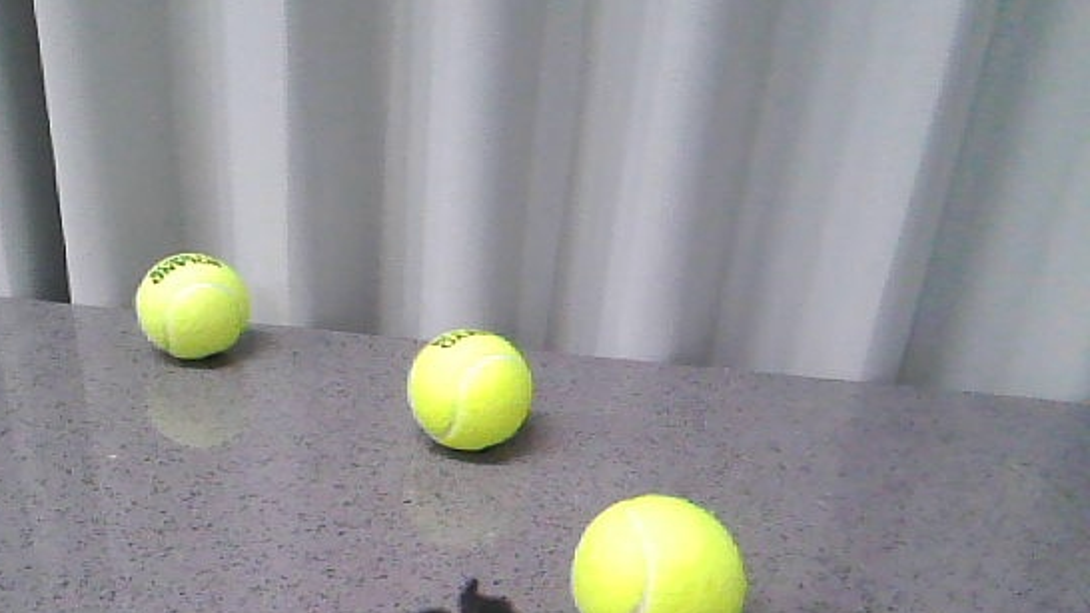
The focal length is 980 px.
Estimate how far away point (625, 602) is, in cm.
36.8
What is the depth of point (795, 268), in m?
0.665
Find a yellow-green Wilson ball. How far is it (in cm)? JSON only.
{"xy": [657, 570], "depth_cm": 36.6}
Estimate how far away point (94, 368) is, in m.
0.622
